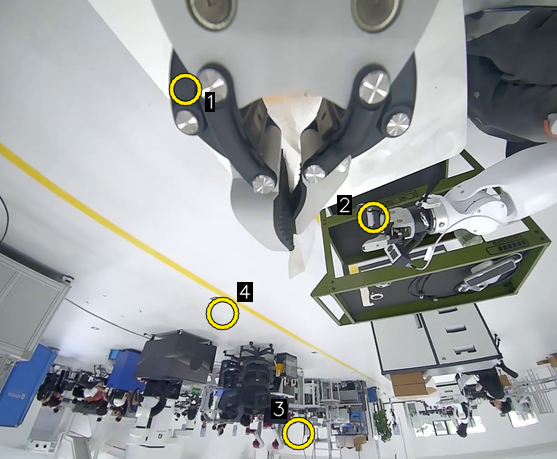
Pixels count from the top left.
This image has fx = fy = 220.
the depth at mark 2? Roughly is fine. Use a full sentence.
In this image, the depth of mark 2 is roughly 0.5 m.

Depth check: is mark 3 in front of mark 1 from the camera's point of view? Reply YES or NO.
NO

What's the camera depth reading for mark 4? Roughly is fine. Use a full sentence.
Mark 4 appears at a camera distance of 2.7 m.

